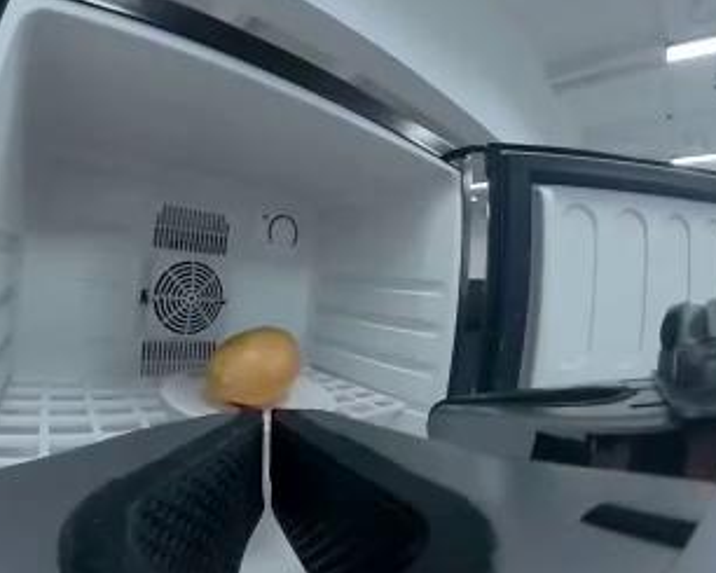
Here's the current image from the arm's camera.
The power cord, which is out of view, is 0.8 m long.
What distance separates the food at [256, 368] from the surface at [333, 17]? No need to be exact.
58 inches
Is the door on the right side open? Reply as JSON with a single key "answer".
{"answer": "yes"}
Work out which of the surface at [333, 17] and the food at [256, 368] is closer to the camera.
the food at [256, 368]
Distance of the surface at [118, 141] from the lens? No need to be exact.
9 inches
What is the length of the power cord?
0.8 m
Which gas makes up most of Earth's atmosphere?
Nitrogen
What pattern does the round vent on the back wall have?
It has concentric rings of curved slots.
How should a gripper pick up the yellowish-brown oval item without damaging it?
Gently, with a light grip
